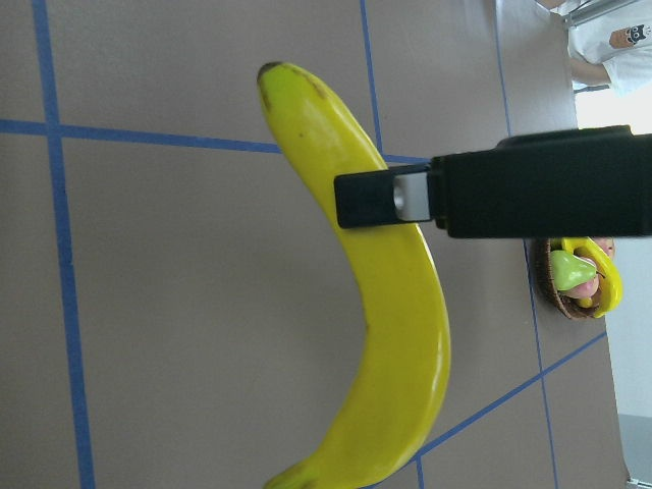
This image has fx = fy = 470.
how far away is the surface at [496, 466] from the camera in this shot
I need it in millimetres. It's about 757 millimetres away.
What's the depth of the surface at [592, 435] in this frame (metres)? 1.047 metres from the camera.
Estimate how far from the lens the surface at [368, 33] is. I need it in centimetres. Close to 64.3 centimetres.
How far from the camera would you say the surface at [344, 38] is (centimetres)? It's roughly 60.9 centimetres from the lens.
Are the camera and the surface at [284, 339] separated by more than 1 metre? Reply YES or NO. NO
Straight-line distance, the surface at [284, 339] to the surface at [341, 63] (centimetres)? roughly 35.1 centimetres
